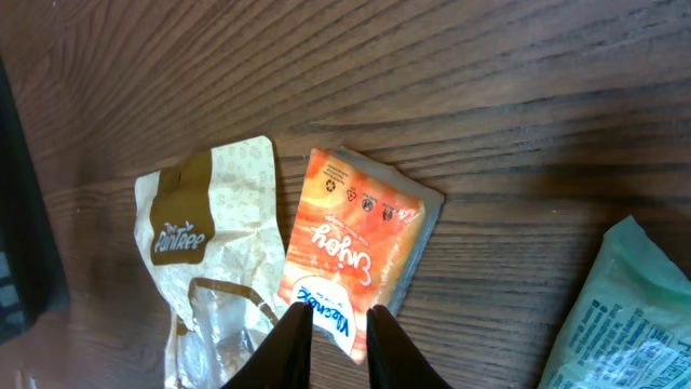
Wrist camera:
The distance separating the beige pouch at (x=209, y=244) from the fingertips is 0.119 meters.
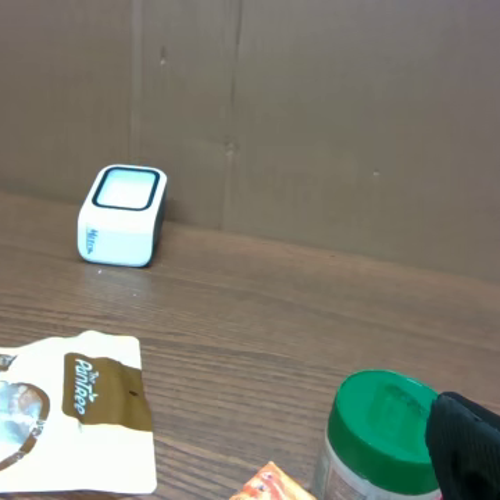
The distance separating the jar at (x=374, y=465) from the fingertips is 0.170 meters.
